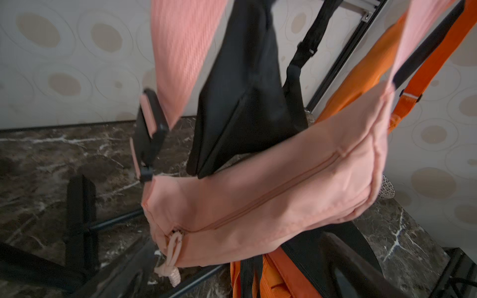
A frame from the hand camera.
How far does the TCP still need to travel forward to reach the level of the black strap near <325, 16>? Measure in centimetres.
19.9cm.
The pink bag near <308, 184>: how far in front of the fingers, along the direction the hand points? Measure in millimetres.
38mm.
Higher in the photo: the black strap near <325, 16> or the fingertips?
The black strap near <325, 16>.
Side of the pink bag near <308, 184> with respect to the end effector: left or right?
Right.
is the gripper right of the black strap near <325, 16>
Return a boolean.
False
